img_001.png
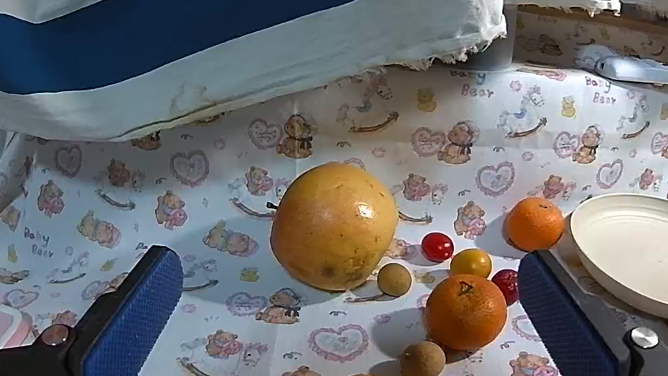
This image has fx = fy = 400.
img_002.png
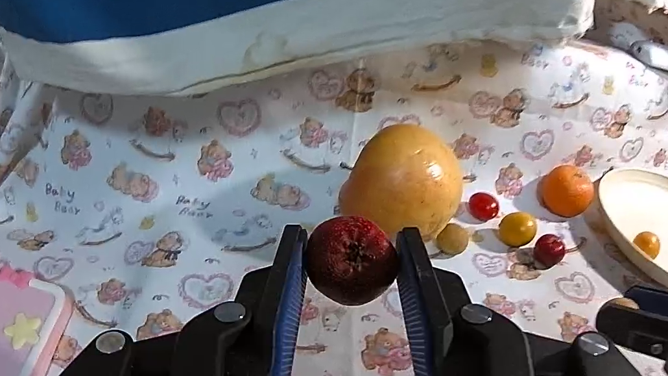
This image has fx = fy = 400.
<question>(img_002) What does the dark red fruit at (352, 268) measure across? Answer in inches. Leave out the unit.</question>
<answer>1.1</answer>
